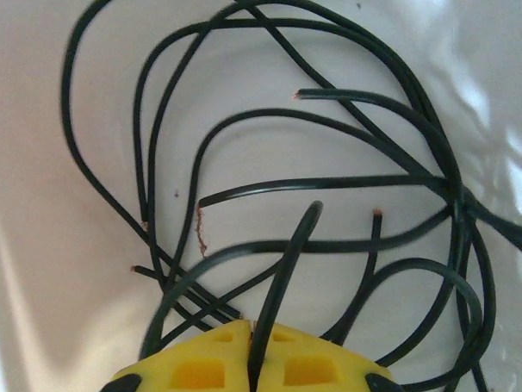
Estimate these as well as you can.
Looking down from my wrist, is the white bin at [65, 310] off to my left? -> yes
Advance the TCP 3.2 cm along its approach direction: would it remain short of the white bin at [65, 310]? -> no
